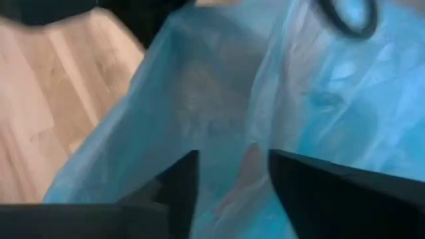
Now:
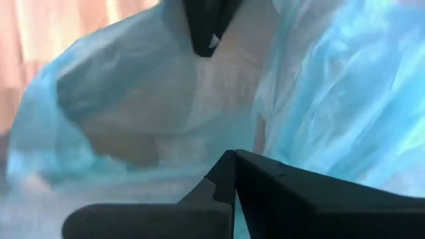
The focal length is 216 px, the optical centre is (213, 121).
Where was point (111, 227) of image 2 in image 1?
on the gripper
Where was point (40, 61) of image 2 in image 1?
[1, 121]
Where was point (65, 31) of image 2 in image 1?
[18, 83]
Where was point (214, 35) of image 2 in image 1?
moved
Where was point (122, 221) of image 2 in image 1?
on the gripper
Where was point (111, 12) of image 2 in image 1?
[60, 49]
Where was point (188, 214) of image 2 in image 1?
on the gripper
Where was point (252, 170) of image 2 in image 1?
on the gripper
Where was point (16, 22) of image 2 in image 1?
out of view
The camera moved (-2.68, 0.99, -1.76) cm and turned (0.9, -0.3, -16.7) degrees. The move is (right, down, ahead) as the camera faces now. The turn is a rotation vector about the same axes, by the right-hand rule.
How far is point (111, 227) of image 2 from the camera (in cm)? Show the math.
Match in image 1: it moves with the camera, so can't triangulate
Depth ≈ 3.8 cm
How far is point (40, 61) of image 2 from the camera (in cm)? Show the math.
Match in image 1: (1, 121)
Lens distortion: small
With the camera's turn undone = (1, 121) rotated by (-0.9, 0.3, 16.7) degrees = (12, 64)
Disparity in x = 12 − 40 = -28 px
Pixels from centre = 12 − 213 = -201 px
Depth = (focal length × move right − pixels from centre × move ahead) ÷ disparity = (216 × (-2.68) − (-201) × (-1.76)) ÷ (-28) = (-578.88 − 353.76) ÷ (-28) = -932.64 ÷ (-28) = 33.3 cm
